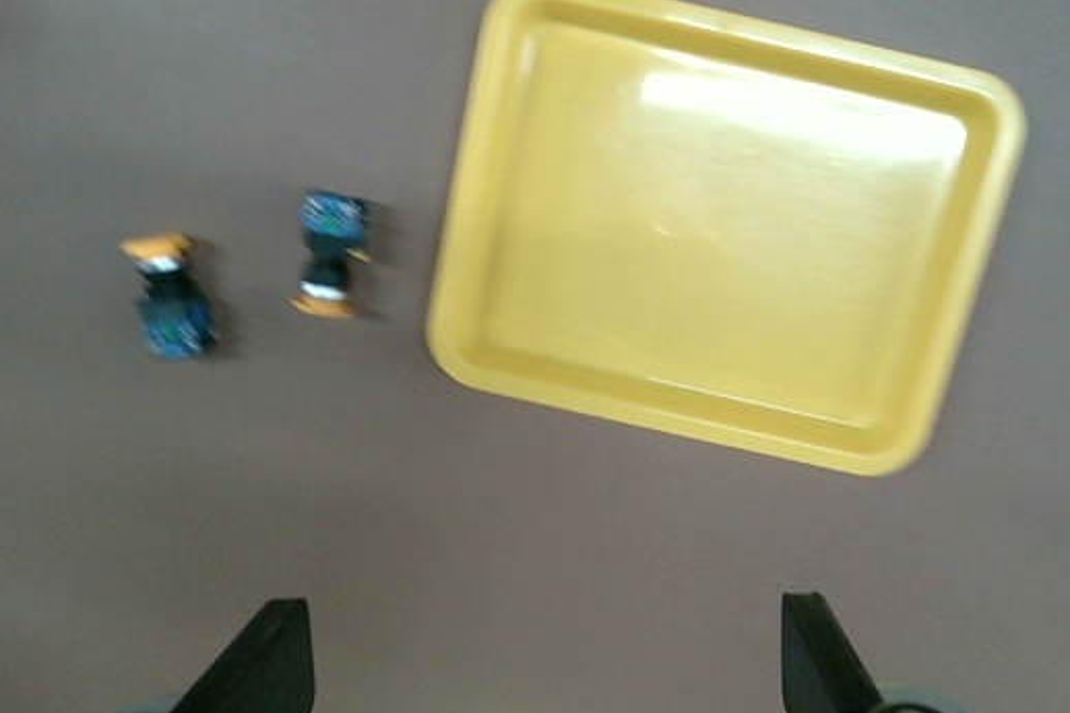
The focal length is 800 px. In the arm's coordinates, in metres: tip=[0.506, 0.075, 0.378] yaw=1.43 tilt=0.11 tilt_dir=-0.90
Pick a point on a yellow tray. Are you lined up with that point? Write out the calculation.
Yellow tray: at (721, 226)
Spot straight below the gripper: (619, 297)
Offset right in the image ≈ 0.068 m
Offset up in the image ≈ 0.047 m
Image right, in the arm's axes = (cos(yaw), sin(yaw)) = (cos(1.43), sin(1.43)) = (0.140, 0.990)
Image up, in the arm's axes = (-sin(yaw), cos(yaw)) = (-0.990, 0.140)
Move = offset right × image right + offset up × image up = 0.068 × (0.140, 0.990) + 0.047 × (-0.990, 0.140) = (-0.037, 0.074) m
Goal = tip + move = (0.506, 0.075) + (-0.037, 0.074) = (0.469, 0.149) m
Length of the move = √((-0.037)² + 0.074²) = 0.083 m
Lined up (within 0.02 m)? 0.083 ≥ 0.02, so no
